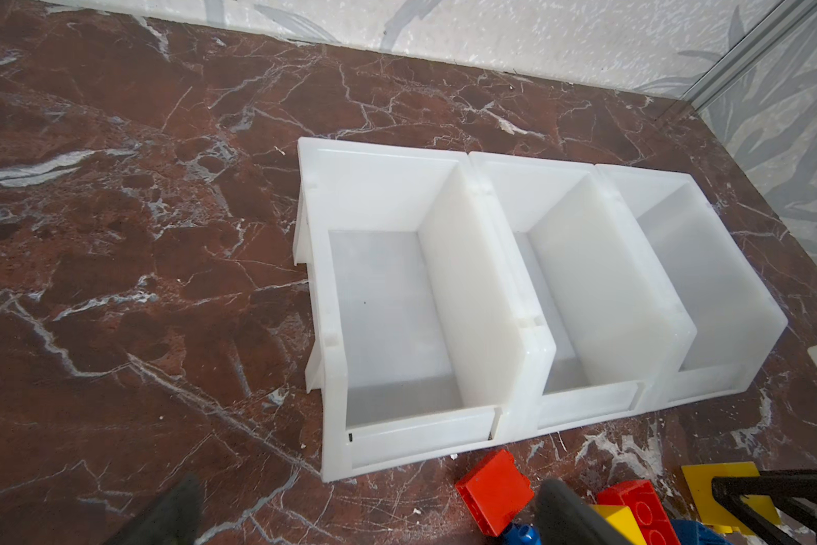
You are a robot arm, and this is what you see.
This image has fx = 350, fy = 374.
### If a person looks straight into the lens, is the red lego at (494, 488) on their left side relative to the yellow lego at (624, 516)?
no

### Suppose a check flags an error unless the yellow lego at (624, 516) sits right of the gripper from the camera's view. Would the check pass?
yes

